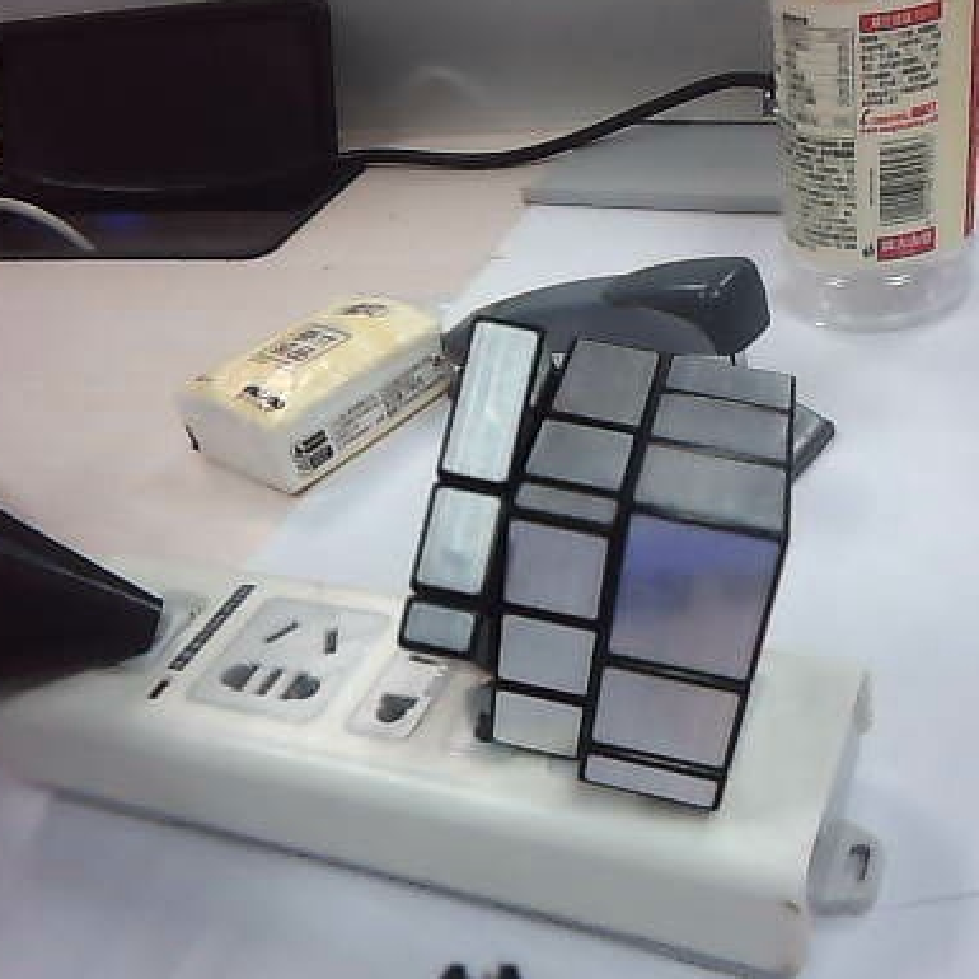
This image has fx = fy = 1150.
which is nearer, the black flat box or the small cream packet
the small cream packet
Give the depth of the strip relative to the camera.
It's 22.4 centimeters away.
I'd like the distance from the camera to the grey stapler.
The depth is 33.4 centimeters.
